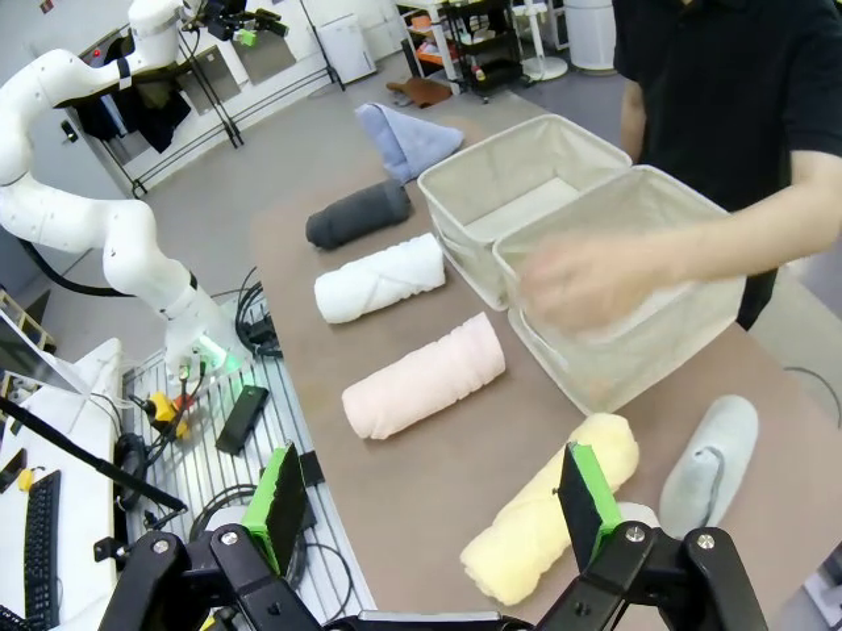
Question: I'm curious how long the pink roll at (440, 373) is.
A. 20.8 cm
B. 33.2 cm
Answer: A

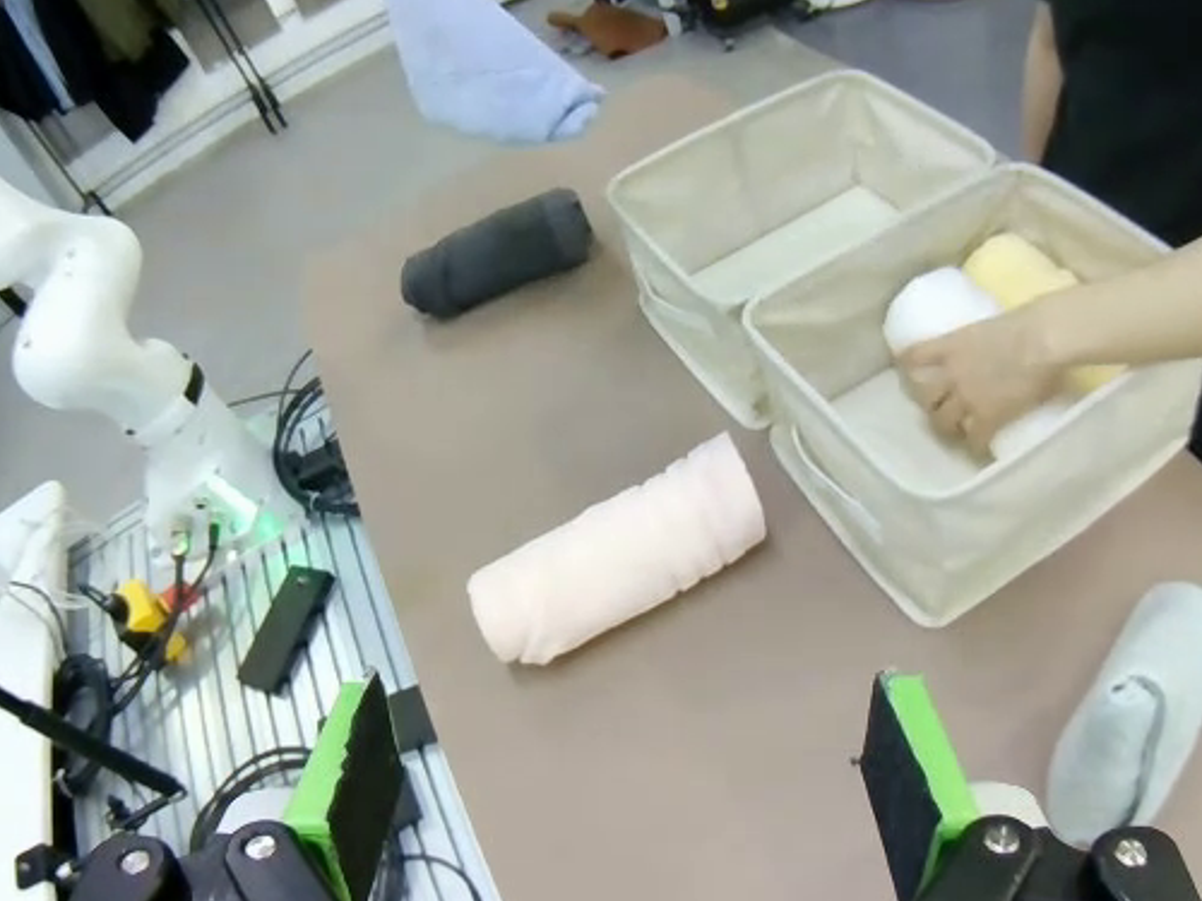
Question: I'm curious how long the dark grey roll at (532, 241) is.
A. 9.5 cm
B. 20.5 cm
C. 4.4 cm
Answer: B

